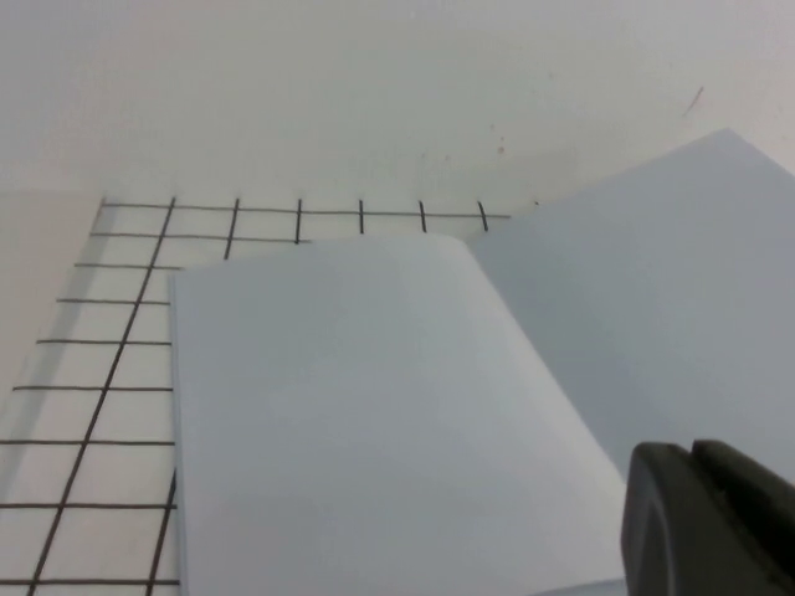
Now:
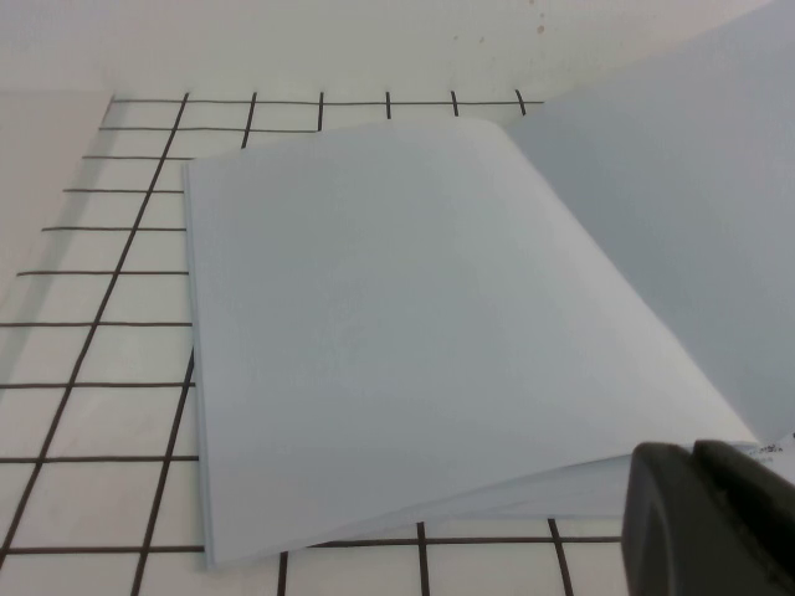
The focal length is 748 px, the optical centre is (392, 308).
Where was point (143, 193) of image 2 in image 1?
[131, 304]
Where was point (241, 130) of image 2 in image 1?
[224, 239]
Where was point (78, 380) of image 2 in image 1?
[69, 501]
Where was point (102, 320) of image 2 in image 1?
[92, 438]
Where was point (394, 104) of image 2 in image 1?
[367, 214]
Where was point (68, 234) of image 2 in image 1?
[61, 347]
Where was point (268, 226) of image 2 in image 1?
[248, 341]
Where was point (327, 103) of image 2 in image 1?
[304, 211]
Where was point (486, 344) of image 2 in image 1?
[444, 466]
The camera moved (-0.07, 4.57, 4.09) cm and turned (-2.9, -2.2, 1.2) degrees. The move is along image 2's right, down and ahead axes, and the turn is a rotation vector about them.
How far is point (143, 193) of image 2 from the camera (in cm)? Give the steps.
Same point in image 1: (131, 304)
Lens distortion: small
With the camera's turn undone = (131, 304) rotated by (2.9, 2.2, -1.2) degrees = (162, 271)
Shift in y = 271 - 193 = 78 px
Pixels from centre = 271 - 308 = -37 px
Depth = (focal length × move down - pixels from centre × move ahead) / shift = (748 × 4.57 - (-37) × 4.09) / 78 = (3418.36 - (-151.33)) / 78 = 3569.69 / 78 = 45.8 cm
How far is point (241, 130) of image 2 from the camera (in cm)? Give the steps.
Same point in image 1: (224, 239)
Lens distortion: small
With the camera's turn undone = (224, 239) rotated by (2.9, 2.2, -1.2) degrees = (251, 205)
Shift in y = 205 - 130 = 75 px
Pixels from centre = 205 - 308 = -103 px
Depth = (focal length × move down - pixels from centre × move ahead) / shift = (748 × 4.57 - (-103) × 4.09) / 75 = (3418.36 - (-421.27)) / 75 = 3839.63 / 75 = 51.2 cm
